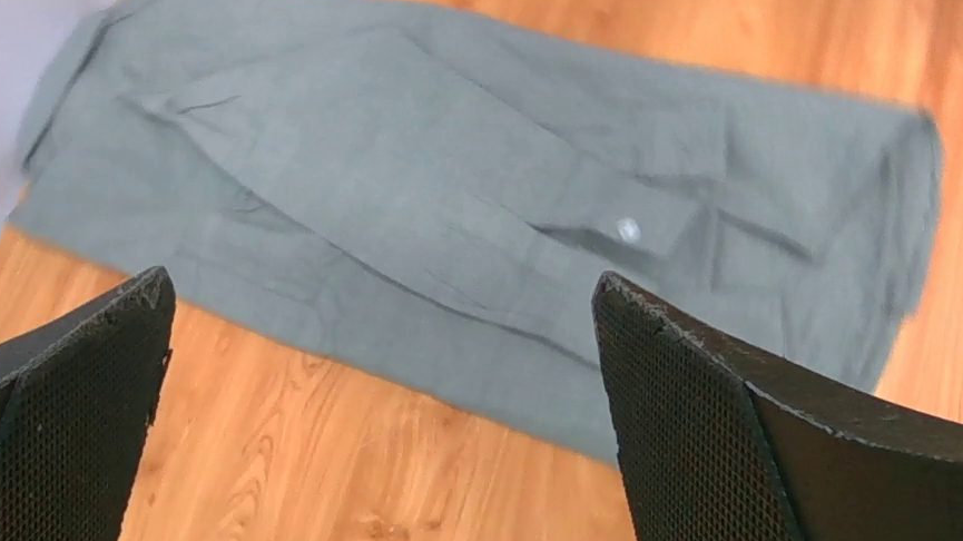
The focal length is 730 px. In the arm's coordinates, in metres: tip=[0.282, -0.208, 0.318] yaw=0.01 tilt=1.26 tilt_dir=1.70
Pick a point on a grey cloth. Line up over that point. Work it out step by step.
Grey cloth: pixel (387, 165)
Going straight down, the gripper lands at: (570, 412)
Gap right in the image ≈ -0.113 m
Gap up in the image ≈ 0.170 m
Image right, in the arm's axes = (cos(yaw), sin(yaw)) = (cos(0.01), sin(0.01)) = (1.000, 0.010)
Image up, in the arm's axes = (-sin(yaw), cos(yaw)) = (-0.010, 1.000)
Move = gap right · image right + gap up · image up = -0.113 · (1.000, 0.010) + 0.170 · (-0.010, 1.000) = (-0.115, 0.169) m
Target = tip + move = (0.282, -0.208) + (-0.115, 0.169) = (0.167, -0.039) m
Length of the move = √((-0.115)² + 0.169²) = 0.204 m
Lined up before moving (within 0.02 m)? 0.204 ≥ 0.02, so no
